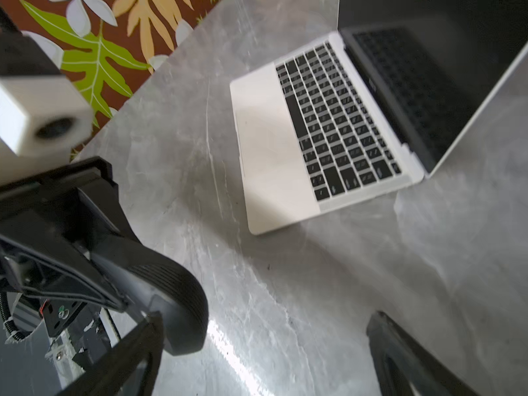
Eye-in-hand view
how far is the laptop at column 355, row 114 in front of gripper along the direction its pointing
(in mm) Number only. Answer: 263
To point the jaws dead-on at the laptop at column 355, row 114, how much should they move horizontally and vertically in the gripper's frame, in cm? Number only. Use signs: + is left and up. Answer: [-12.4, 4.6]
